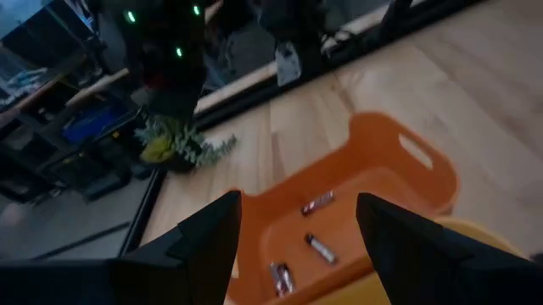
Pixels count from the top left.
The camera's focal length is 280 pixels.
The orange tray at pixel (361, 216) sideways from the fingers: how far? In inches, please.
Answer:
right 0.9 in
